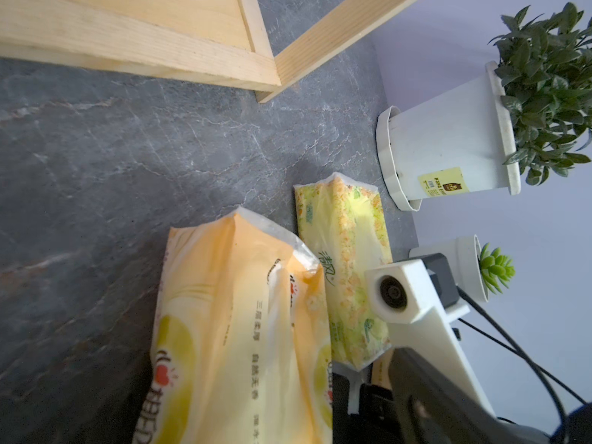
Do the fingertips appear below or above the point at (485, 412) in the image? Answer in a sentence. The fingertips appear above the point at (485, 412) in the image.
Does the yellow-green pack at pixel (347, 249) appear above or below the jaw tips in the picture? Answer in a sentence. The yellow-green pack at pixel (347, 249) appears above the jaw tips in the picture.
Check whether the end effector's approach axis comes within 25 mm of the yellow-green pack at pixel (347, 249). No.
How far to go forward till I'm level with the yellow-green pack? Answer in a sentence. Looking down the gripper's axis, the fingertips are behind the yellow-green pack by 87 mm.
